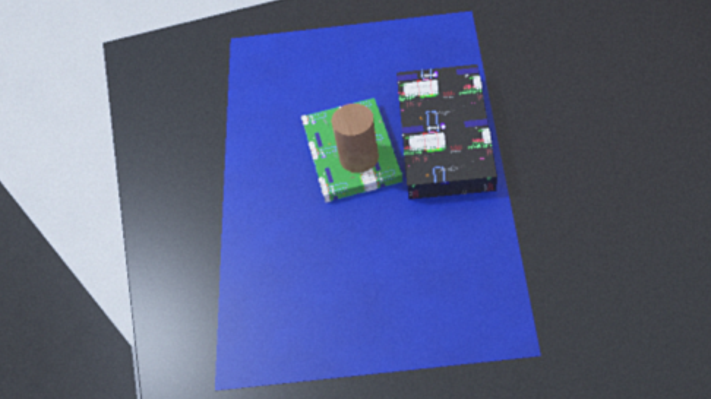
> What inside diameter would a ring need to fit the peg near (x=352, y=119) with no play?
4 cm
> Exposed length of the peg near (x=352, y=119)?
6 cm
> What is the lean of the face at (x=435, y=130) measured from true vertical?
90 degrees
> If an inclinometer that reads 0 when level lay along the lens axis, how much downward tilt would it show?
53 degrees
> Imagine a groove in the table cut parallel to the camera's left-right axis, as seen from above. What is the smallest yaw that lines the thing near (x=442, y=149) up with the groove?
88 degrees
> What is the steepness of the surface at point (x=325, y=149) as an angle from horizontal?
0 degrees
